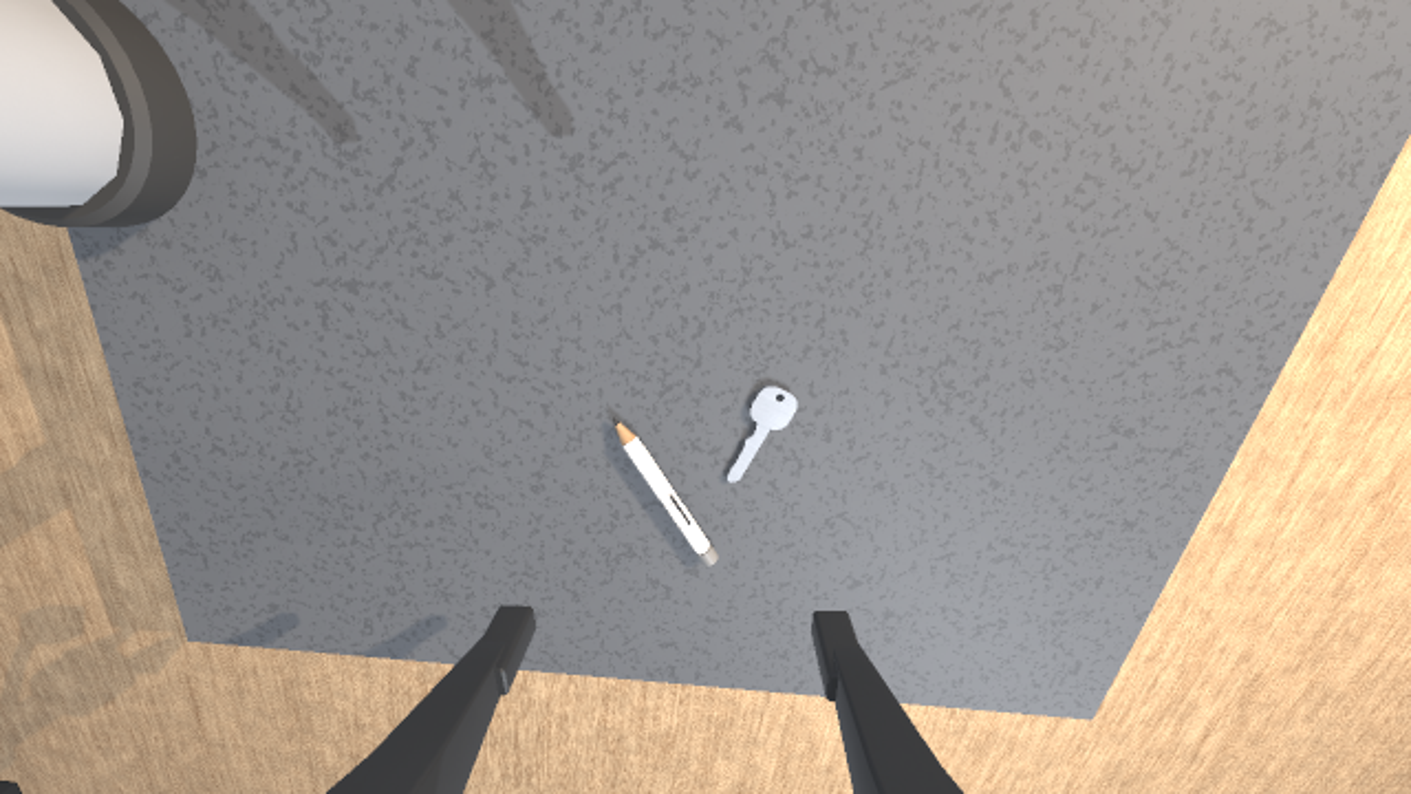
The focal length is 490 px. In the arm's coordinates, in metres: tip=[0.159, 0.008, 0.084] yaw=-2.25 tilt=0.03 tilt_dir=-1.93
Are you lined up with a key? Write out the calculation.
Key: pixel (766, 422)
Where the gripper would land: (686, 424)
Gap right in the picture: about 0.038 m
Gap up in the picture: about 0.002 m
Picture right, in the arm's axes = (cos(yaw), sin(yaw)) = (cos(-2.25), sin(-2.25)) = (-0.628, -0.778)
Picture up, in the arm's axes = (-sin(yaw), cos(yaw)) = (0.778, -0.628)
Move = gap right * picture right + gap up * picture up = 0.038 * (-0.628, -0.778) + 0.002 * (0.778, -0.628) = (-0.022, -0.031) m
Goal = tip + move = (0.159, 0.008) + (-0.022, -0.031) = (0.137, -0.023) m
Distance to move = sqrt((-0.022)^2 + (-0.031)^2) = 0.038 m
Lined up (within 0.02 m)? 0.038 >= 0.02, so no
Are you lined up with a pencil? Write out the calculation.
Pencil: pixel (666, 495)
Where the gripper would land: (686, 424)
Gap right in the picture: about -0.009 m
Gap up in the picture: about -0.035 m
Picture right, in the arm's axes = (cos(yaw), sin(yaw)) = (cos(-2.25), sin(-2.25)) = (-0.628, -0.778)
Picture up, in the arm's axes = (-sin(yaw), cos(yaw)) = (0.778, -0.628)
Move = gap right * picture right + gap up * picture up = -0.009 * (-0.628, -0.778) + (-0.035) * (0.778, -0.628) = (-0.022, 0.029) m
Goal = tip + move = (0.159, 0.008) + (-0.022, 0.029) = (0.137, 0.037) m
Distance to move = sqrt((-0.022)^2 + 0.029^2) = 0.036 m
Lined up (within 0.02 m)? 0.036 >= 0.02, so no
